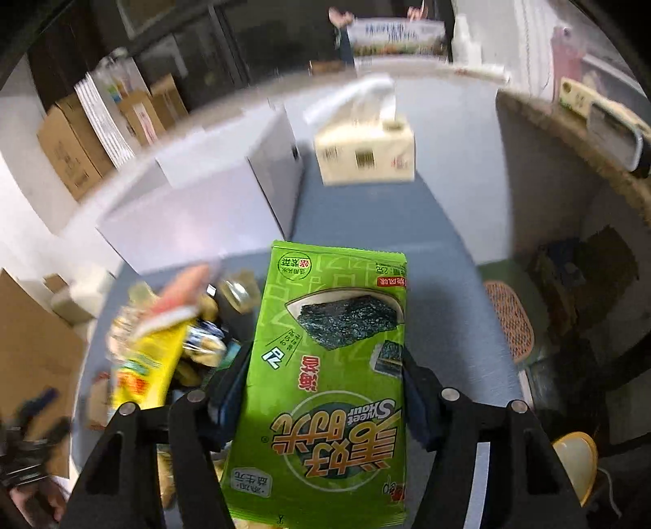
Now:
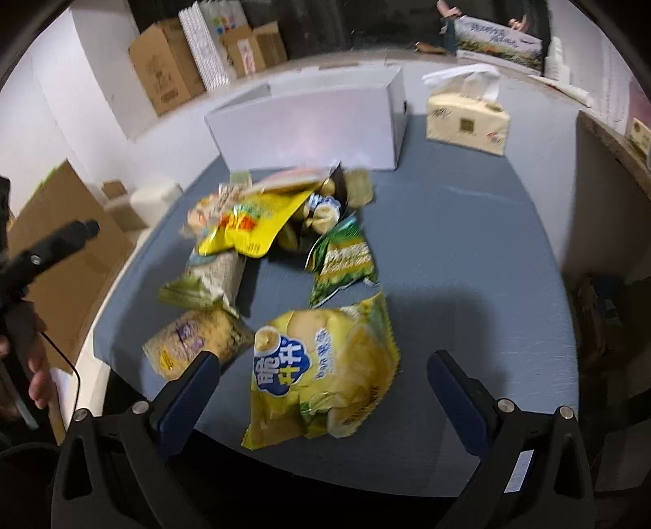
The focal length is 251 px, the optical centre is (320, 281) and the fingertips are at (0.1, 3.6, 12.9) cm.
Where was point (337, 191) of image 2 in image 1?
[220, 305]
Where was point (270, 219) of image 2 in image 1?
[157, 371]
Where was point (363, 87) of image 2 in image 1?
[226, 167]
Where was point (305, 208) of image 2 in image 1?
[187, 348]
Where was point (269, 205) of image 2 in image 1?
[153, 354]
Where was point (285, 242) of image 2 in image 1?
[184, 381]
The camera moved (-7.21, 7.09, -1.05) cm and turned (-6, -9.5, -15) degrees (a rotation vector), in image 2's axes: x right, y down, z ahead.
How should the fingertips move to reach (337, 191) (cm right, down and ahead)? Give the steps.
Same point in image 1: (220, 305)
Lens distortion: too large to triangulate
Estimated depth: about 22.7 cm
Right of the camera: about 1.6 cm
Down from the camera: about -8.6 cm
From the fingertips = (right, down, depth) - fingertips = (1.6, -8.6, 22.7) - (0.1, 3.6, 12.9) = (1.5, -12.2, 9.8) cm
If I closed now, would that point be between the fingertips? no
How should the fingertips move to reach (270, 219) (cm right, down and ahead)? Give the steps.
Same point in image 1: (157, 371)
Lens distortion: too large to triangulate
Estimated depth: about 18.9 cm
Right of the camera: about -3.9 cm
Down from the camera: about -4.8 cm
From the fingertips = (right, down, depth) - fingertips = (-3.9, -4.8, 18.9) - (0.1, 3.6, 12.9) = (-4.0, -8.4, 6.0) cm
If I closed now, would that point be between the fingertips? no
